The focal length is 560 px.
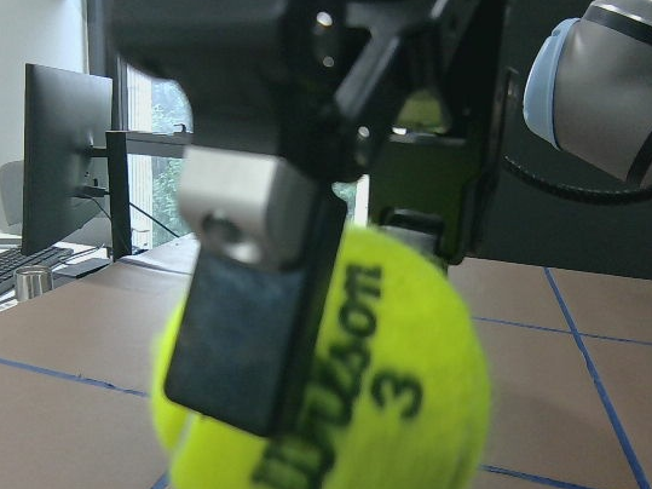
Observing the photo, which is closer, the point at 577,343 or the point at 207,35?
the point at 207,35

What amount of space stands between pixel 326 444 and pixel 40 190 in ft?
3.113

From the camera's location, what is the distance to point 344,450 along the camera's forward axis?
0.495 ft

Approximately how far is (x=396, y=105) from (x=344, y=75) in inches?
0.81

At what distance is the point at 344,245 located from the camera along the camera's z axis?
16.1cm

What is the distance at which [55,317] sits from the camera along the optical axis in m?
0.783

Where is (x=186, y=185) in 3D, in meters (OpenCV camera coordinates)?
(-0.028, -0.012, 0.113)

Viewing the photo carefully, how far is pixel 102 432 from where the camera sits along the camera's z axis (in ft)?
1.720

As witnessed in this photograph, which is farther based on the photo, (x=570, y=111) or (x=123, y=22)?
(x=570, y=111)

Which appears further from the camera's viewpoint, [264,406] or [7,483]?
[7,483]

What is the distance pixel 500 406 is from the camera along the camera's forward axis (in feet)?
2.065

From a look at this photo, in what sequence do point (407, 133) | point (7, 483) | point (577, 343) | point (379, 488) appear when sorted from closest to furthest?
1. point (379, 488)
2. point (407, 133)
3. point (7, 483)
4. point (577, 343)

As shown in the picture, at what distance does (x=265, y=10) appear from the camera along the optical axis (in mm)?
93

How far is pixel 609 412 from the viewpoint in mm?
634

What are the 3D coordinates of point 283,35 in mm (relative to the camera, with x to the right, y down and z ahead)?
(-7, -35, 94)

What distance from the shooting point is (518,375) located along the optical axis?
2.326 feet

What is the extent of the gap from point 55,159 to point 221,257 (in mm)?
1001

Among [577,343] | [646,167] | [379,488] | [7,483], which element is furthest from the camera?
[577,343]

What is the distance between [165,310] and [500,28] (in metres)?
0.746

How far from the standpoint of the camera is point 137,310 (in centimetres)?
83.2

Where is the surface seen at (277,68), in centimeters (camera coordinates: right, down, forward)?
(-0.8, -3.0, 9.7)

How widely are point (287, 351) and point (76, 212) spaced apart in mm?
1118
